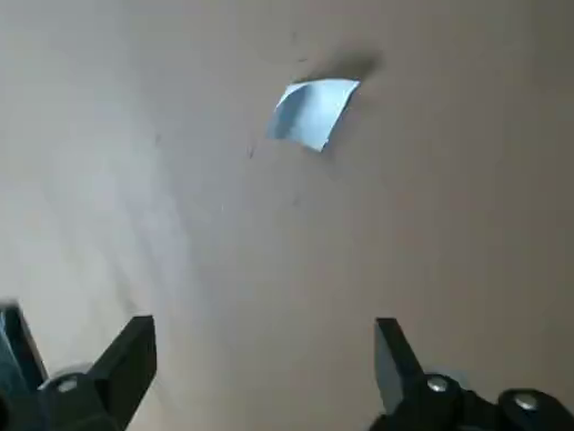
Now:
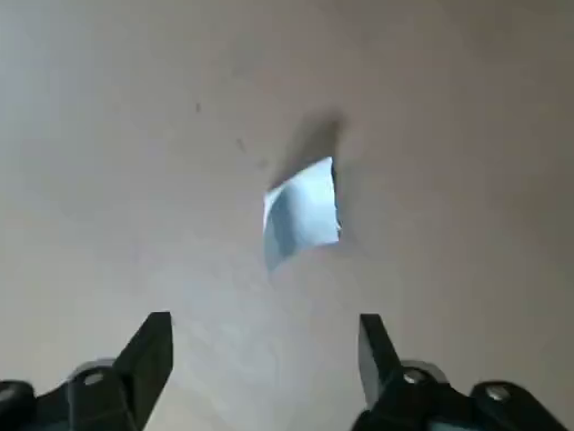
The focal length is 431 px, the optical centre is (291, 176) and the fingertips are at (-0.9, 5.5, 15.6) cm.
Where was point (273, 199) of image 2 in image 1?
[294, 89]
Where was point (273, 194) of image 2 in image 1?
[296, 86]
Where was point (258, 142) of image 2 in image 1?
[307, 41]
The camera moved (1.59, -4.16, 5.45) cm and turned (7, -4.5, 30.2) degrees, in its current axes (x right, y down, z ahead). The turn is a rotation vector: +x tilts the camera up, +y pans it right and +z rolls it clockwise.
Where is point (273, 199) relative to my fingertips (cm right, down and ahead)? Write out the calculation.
In image 1: (294, 89)
Lens distortion: small
Corrected for the turn = (294, 89) rotated by (-7, 4.5, -30.2) degrees = (296, 142)
Disparity in y = 142 - 199 = -57 px
Pixels from centre = 142 - 176 = -34 px
Depth = (focal length * move down - pixels from centre * move ahead) / disparity = (431 * (-4.16) - (-34) * 5.45) / (-57) = (-1792.96 - (-185.3)) / (-57) = -1607.66 / (-57) = 28.2 cm
Right of the camera = (x - centre x) * depth / focal length = (273 - 291) * 28.2 / 431 = -1.2 cm
Down from the camera = (y - centre y) * depth / focal length = (199 - 176) * 28.2 / 431 = 1.5 cm
Offset = (right, down, depth) - fingertips = (-1.2, 1.5, 28.2) - (-0.9, 5.5, 15.6) = (-0.3, -4.0, 12.6) cm
Would closing now pinch that exact spot? no
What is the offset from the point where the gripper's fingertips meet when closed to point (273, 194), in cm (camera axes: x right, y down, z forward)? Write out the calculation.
In image 1: (296, 86)
Lens distortion: small
Corrected for the turn = (296, 86) rotated by (-7, 4.5, -30.2) degrees = (296, 138)
Disparity in y = 138 - 194 = -56 px
Pixels from centre = 138 - 176 = -38 px
Depth = (focal length * move down - pixels from centre * move ahead) / disparity = (431 * (-4.16) - (-38) * 5.45) / (-56) = (-1792.96 - (-207.1)) / (-56) = -1585.86 / (-56) = 28.3 cm
Right of the camera = (x - centre x) * depth / focal length = (273 - 291) * 28.3 / 431 = -1.2 cm
Down from the camera = (y - centre y) * depth / focal length = (194 - 176) * 28.3 / 431 = 1.2 cm
Offset = (right, down, depth) - fingertips = (-1.2, 1.2, 28.3) - (-0.9, 5.5, 15.6) = (-0.3, -4.3, 12.7) cm
Would closing now pinch that exact spot? no
